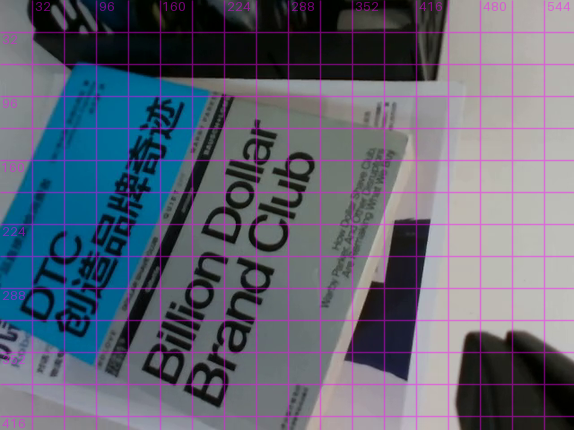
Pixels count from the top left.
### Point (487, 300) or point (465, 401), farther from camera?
Point (487, 300)

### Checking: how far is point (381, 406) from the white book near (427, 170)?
13 cm

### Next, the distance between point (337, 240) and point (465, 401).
16 cm

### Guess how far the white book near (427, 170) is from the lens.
30 cm

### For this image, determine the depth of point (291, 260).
28 cm

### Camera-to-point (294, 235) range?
29 cm

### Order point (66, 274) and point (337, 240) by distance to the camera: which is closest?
Point (337, 240)

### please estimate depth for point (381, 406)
27 cm

